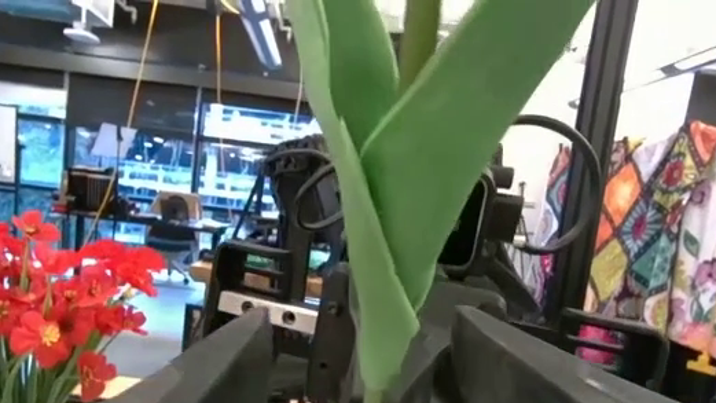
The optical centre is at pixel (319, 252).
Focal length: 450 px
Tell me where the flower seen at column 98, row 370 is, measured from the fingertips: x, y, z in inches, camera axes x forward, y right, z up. 7.6, -6.4, -2.4
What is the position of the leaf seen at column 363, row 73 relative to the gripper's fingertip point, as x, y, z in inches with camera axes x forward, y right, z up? -0.6, 0.0, 2.2
